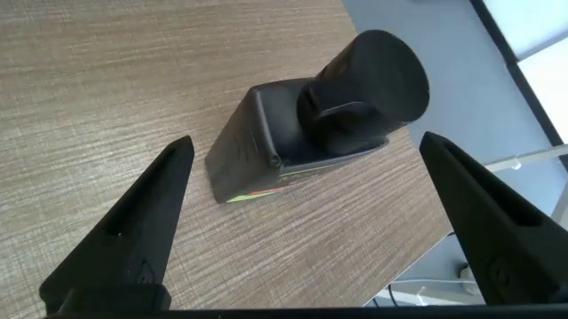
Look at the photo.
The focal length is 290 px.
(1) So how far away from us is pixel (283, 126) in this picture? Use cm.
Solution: 10.6
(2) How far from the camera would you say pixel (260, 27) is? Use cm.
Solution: 24.4
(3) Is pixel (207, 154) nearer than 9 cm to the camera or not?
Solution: No.
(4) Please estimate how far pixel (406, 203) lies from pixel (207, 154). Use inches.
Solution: 7.1
